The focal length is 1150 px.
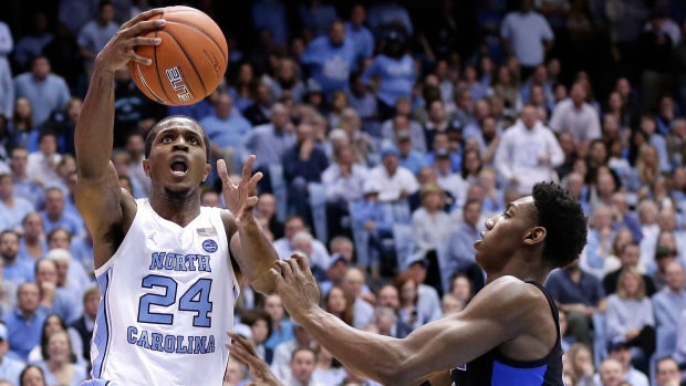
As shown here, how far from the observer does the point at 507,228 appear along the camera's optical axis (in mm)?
4406

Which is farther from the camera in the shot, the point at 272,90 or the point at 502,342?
the point at 272,90

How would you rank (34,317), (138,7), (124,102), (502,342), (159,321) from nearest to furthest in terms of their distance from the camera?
(502,342) < (159,321) < (34,317) < (124,102) < (138,7)

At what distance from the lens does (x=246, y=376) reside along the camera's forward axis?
955 cm

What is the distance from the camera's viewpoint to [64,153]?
1219cm

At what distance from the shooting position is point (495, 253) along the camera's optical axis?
14.5ft

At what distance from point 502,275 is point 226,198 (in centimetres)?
130

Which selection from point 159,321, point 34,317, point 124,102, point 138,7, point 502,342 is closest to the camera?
point 502,342

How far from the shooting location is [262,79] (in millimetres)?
14414

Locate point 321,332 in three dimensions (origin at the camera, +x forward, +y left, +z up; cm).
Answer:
(412, 8, -50)

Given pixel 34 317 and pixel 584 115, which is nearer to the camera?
pixel 34 317

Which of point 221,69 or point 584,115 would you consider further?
point 584,115

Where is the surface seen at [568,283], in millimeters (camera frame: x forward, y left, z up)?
(11531, -2265, -913)

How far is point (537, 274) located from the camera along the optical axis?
439cm

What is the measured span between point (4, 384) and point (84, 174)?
3944 millimetres

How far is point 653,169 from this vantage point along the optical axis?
14586 millimetres

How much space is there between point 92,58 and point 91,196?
9.14m

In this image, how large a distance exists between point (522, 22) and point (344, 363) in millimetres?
13520

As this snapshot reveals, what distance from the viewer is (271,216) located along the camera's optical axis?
1159cm

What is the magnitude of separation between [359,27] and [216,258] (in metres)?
11.0

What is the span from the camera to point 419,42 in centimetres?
1709

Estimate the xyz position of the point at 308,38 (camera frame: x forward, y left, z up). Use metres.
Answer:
(15.77, 0.48, 2.13)

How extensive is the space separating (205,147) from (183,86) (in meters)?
0.31
